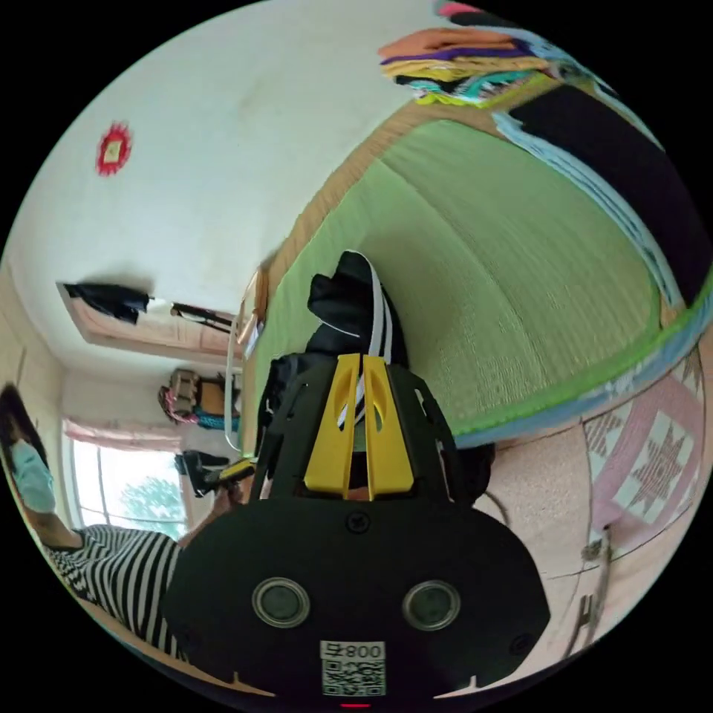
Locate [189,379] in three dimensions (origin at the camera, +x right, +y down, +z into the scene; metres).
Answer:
(-2.334, 0.208, 2.293)

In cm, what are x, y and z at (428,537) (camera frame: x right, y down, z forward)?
(1.7, 4.4, 4.1)

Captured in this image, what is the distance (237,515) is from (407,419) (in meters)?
0.07

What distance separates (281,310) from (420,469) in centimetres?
63.7

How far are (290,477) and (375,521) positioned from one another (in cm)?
3.0

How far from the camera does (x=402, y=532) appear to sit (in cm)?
4.2

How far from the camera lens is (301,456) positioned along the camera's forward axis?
66 mm

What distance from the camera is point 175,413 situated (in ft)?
6.92

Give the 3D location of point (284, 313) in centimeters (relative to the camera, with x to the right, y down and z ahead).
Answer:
(-22.2, -14.9, 58.3)

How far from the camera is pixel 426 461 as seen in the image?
0.07 metres

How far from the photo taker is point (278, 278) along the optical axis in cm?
71.2

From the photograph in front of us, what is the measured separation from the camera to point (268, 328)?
0.71m

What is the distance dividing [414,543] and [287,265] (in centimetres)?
77.1

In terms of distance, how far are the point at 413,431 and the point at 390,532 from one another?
0.04 metres

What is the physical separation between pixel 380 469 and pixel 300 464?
2.7 cm

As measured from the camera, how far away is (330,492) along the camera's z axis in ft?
0.19

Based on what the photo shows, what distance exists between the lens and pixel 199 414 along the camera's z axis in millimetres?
2436

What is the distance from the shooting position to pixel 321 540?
0.133 feet
